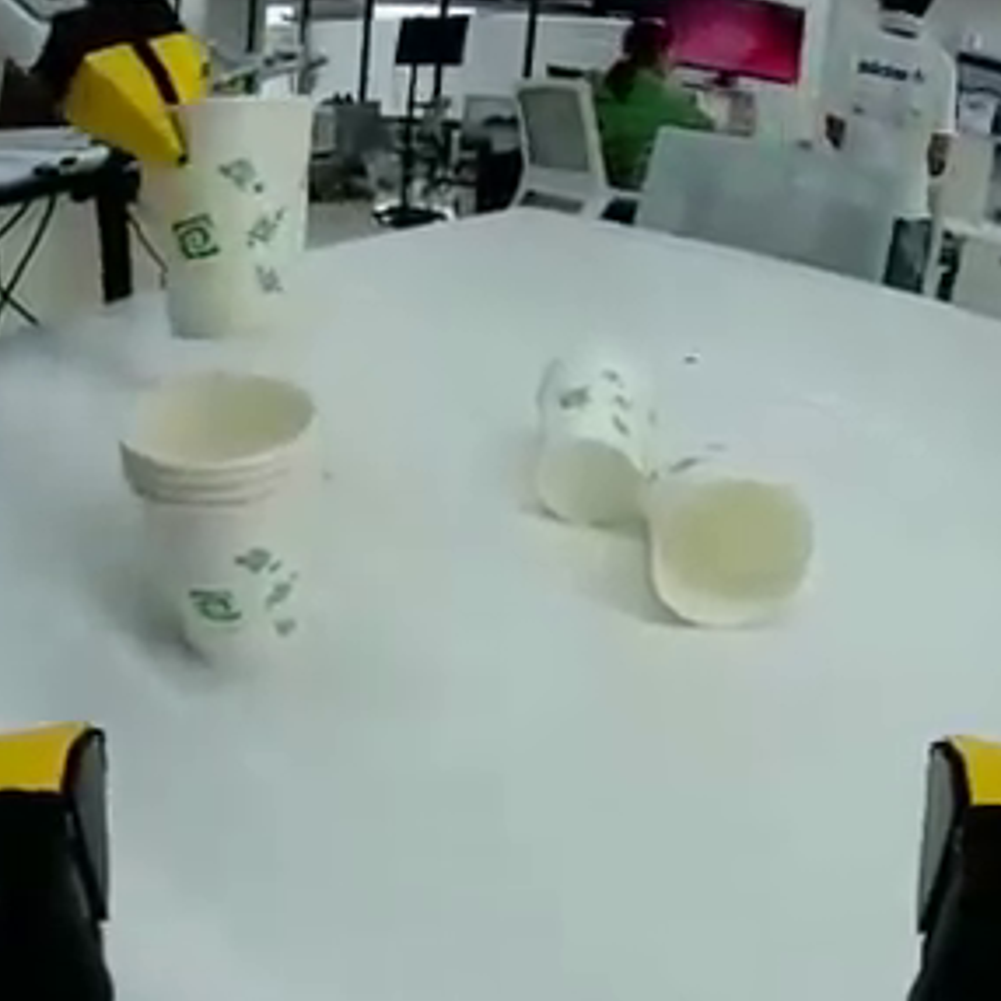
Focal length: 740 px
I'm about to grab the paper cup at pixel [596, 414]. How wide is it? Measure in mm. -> 55
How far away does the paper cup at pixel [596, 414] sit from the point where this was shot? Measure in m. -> 0.37
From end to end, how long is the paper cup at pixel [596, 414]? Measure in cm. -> 10
